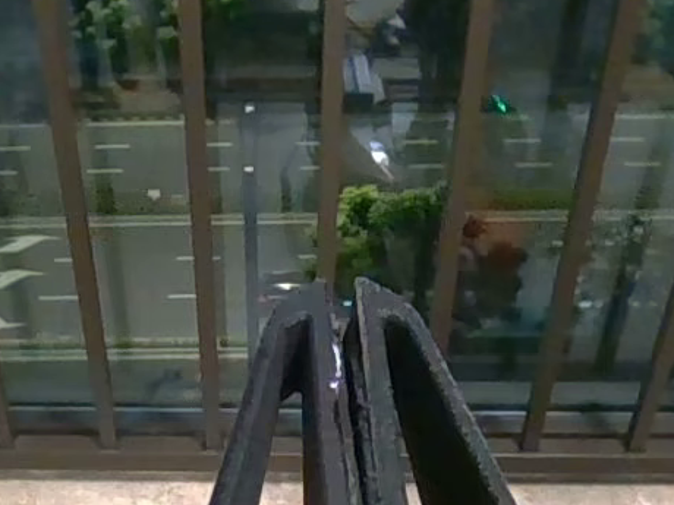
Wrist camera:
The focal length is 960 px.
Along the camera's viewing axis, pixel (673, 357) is 114.4 centimetres out.
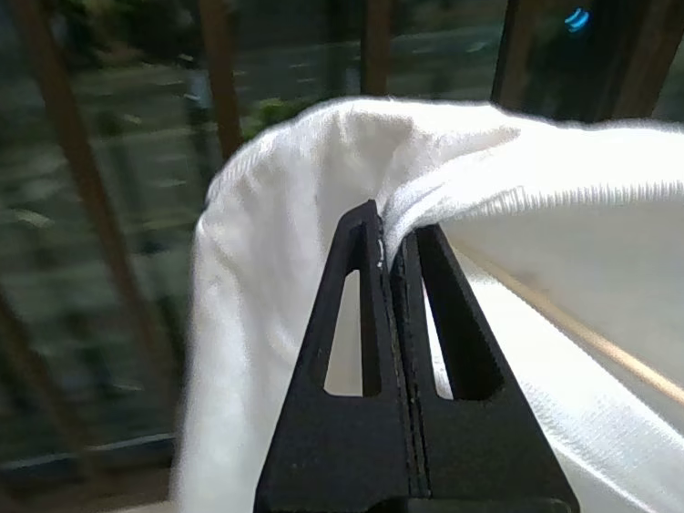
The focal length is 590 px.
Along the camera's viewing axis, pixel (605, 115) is 65.1 centimetres out.
